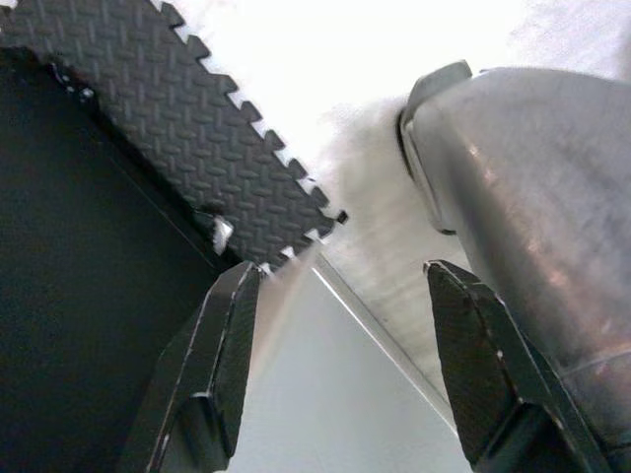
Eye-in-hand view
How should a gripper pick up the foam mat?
Pinch it gently by an edge.
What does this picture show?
Two black gripper fingers reach over a pale floor, with a dark textured mat with a toothed edge, a large black surface and a shiny grey rounded object around them.
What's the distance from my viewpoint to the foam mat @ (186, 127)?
55.7 centimetres
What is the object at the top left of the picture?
It is a dark foam floor mat with interlocking teeth along its edge.
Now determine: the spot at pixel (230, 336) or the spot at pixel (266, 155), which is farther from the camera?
the spot at pixel (266, 155)
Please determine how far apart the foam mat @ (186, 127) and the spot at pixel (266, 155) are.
11.6 centimetres
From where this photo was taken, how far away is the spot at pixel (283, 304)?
51.3 centimetres
